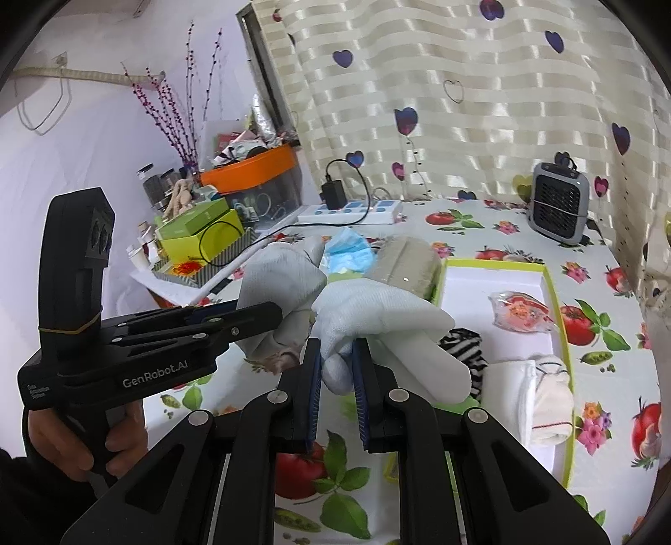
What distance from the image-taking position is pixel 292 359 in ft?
1.000

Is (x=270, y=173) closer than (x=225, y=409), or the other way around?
(x=225, y=409)

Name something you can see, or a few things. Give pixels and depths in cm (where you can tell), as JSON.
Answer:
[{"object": "grey glove", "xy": [281, 285], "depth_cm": 17.2}, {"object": "open yellow-rimmed box", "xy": [553, 304], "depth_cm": 21.6}, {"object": "white sock roll", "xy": [550, 390]}, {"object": "striped sock", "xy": [461, 340], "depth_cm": 20.5}, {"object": "clear packet", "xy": [520, 310]}]

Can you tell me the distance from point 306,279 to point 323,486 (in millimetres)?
180

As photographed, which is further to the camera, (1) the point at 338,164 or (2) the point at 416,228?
(1) the point at 338,164

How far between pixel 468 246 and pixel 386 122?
0.340 m

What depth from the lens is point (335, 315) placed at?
119 mm

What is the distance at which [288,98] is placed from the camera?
55.8 cm

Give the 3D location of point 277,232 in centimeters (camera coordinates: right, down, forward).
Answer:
(-15.0, -13.0, 66.6)

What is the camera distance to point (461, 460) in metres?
0.055

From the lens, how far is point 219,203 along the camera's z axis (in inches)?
24.53

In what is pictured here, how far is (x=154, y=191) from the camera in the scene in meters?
0.868

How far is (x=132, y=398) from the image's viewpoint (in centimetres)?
7.6

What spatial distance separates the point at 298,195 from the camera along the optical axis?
0.811 metres

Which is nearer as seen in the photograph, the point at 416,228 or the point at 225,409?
the point at 225,409

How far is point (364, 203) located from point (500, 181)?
0.329m

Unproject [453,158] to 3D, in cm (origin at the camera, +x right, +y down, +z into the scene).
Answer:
(26.2, -26.9, 47.6)

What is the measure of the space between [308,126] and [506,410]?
724 millimetres
